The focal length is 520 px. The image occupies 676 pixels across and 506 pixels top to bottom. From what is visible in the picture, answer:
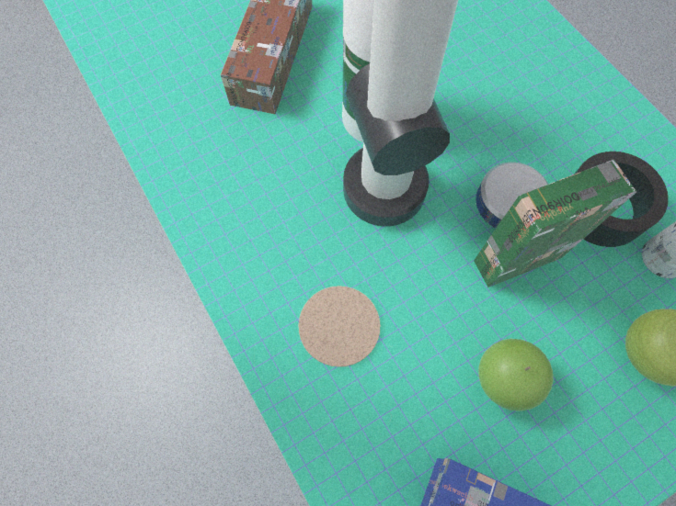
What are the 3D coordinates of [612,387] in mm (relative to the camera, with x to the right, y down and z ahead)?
(306, 150, 588)

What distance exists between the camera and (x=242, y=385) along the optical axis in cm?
126.1

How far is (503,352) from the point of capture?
0.542 meters

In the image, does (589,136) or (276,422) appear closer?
(276,422)

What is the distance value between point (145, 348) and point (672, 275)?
1.118 m

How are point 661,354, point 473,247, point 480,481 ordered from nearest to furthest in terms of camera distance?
1. point 480,481
2. point 661,354
3. point 473,247

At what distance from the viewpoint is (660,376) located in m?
0.545

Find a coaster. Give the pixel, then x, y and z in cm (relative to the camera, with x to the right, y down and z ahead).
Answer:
(338, 326), at (0.1, 8.5, 60.9)

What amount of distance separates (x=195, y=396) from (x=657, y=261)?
3.321 ft

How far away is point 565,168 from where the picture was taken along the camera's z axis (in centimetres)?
68.8

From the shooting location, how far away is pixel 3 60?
1.616 m

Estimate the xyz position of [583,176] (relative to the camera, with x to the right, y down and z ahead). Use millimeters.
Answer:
(227, -71, 486)

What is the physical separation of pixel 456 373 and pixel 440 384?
23mm

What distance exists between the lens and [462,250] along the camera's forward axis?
0.647 m

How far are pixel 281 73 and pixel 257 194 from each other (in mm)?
172

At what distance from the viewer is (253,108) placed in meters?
0.719

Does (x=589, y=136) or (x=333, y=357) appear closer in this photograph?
(x=333, y=357)

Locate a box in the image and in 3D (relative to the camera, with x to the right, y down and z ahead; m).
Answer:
(552, 221), at (0.191, -0.028, 0.470)

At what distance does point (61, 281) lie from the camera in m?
1.355
